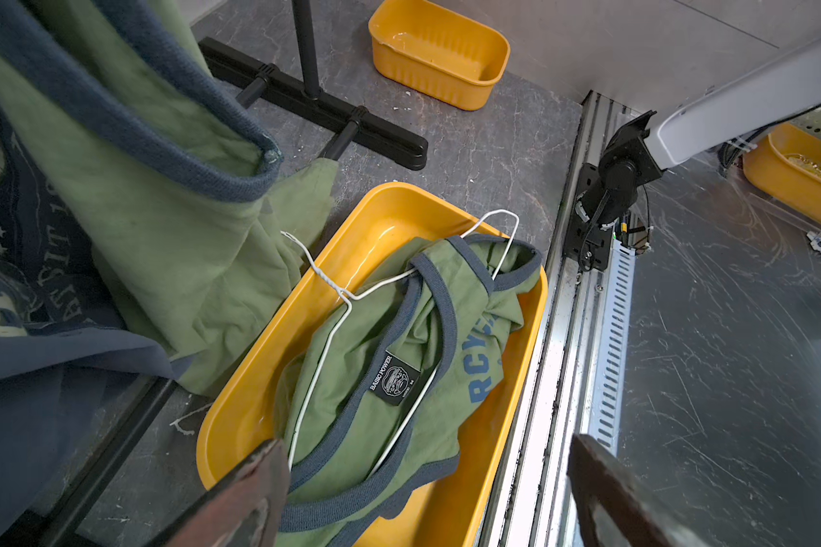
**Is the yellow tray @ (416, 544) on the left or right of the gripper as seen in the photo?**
left

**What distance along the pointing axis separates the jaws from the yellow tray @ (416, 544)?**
108 mm

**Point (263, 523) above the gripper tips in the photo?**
no

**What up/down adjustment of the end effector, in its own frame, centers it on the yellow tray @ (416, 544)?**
272 mm down

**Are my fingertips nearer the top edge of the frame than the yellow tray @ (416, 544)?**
yes

